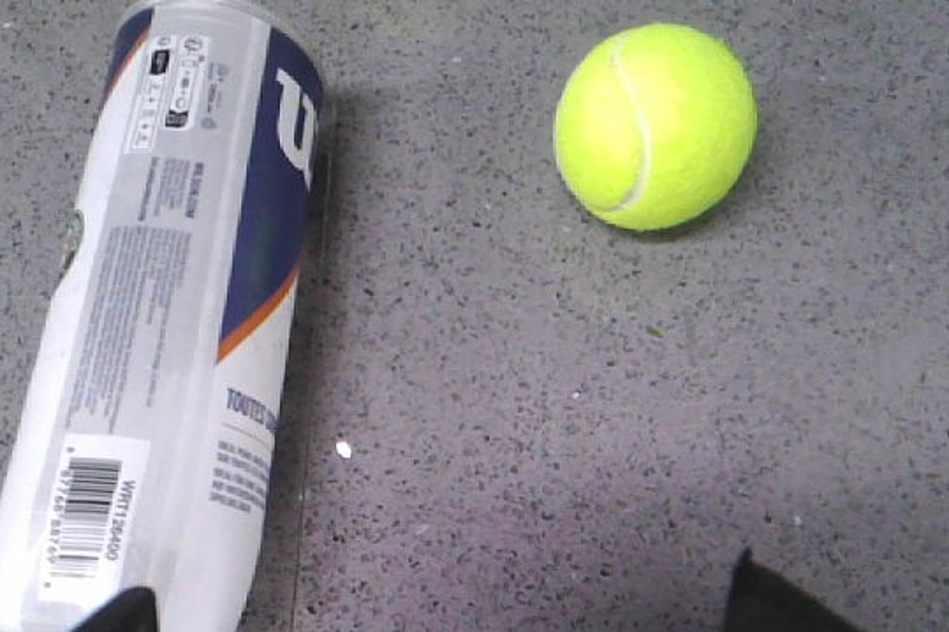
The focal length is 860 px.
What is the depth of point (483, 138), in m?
0.349
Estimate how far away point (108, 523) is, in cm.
22.8
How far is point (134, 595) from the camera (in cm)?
11.0
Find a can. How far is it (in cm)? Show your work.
Location: (141, 458)
Edges: (48, 311), (286, 348)
Size in pixels = √((286 − 48)² + (348 − 311)²) = 241 px
Real size ≈ 7.1 cm
Depth = focal length × real size / size in pixels = 860 × 7.1 / 241 = 25.3 cm
